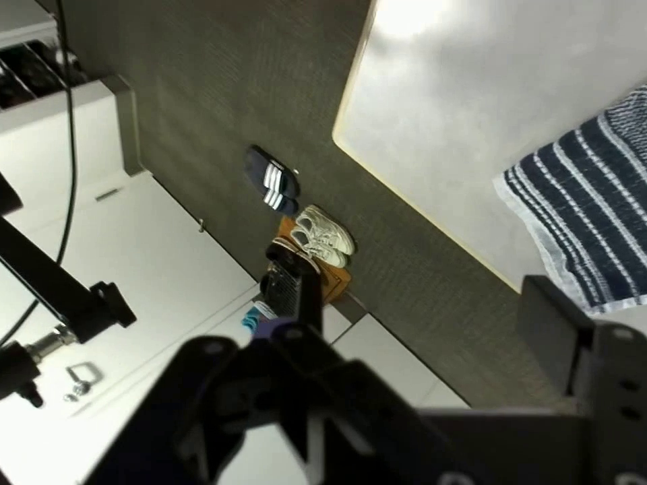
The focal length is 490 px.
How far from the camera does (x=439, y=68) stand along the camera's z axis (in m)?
0.45

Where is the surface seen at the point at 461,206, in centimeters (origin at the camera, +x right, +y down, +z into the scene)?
(14.5, -3.8, 51.3)

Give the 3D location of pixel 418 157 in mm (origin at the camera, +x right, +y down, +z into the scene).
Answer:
(100, -89, 519)

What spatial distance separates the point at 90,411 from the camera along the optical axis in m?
2.16

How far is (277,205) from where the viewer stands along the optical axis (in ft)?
7.16

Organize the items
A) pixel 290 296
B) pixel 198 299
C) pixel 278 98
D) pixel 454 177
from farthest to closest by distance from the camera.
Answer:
pixel 198 299, pixel 290 296, pixel 278 98, pixel 454 177

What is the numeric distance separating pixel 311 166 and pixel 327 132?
0.20 metres

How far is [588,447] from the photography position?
0.257ft

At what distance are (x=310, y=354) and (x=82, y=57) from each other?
11.122ft

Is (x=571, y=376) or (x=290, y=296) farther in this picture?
(x=290, y=296)

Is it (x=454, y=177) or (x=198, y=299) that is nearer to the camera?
(x=454, y=177)

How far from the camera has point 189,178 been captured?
2.79 meters

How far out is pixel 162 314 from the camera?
8.335 ft

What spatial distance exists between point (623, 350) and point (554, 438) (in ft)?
0.12

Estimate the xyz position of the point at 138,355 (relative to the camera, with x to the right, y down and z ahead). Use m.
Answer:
(-0.879, 0.538, 2.371)

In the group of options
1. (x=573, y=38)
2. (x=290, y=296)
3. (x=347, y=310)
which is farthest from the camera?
(x=290, y=296)

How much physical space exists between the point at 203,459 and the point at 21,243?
16.66 inches

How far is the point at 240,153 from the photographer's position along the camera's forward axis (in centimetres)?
227.4

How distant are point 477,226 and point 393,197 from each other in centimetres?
119.1

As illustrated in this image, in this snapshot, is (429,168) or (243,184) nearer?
(429,168)

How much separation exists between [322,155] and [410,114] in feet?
4.54

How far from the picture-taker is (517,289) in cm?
51.8

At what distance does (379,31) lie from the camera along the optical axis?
0.47m
